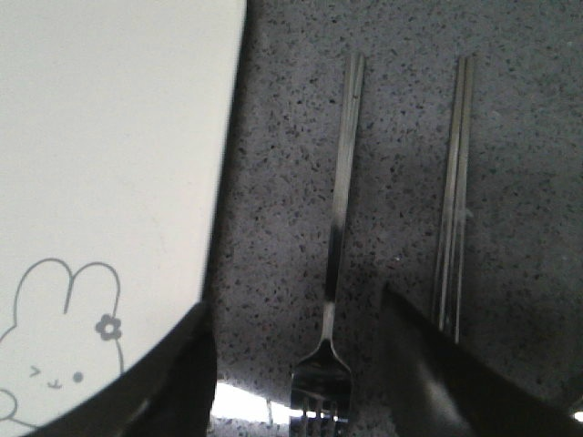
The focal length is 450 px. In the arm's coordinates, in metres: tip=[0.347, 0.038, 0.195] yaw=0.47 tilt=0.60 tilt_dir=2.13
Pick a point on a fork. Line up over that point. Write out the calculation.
Fork: at (321, 377)
Going straight down, the gripper lands at: (309, 324)
Gap right in the image ~ 0.005 m
Gap up in the image ~ -0.019 m
Image right, in the arm's axes = (cos(yaw), sin(yaw)) = (cos(0.47), sin(0.47)) = (0.892, 0.453)
Image up, in the arm's axes = (-sin(yaw), cos(yaw)) = (-0.453, 0.892)
Move = gap right * image right + gap up * image up = 0.005 * (0.892, 0.453) + (-0.019) * (-0.453, 0.892) = (0.013, -0.015) m
Target = tip + move = (0.347, 0.038) + (0.013, -0.015) = (0.360, 0.023) m
Distance to move = sqrt(0.013**2 + (-0.015)**2) = 0.01985 m
Lined up to begin with (within 0.02 m)? 0.01985 < 0.02, so yes
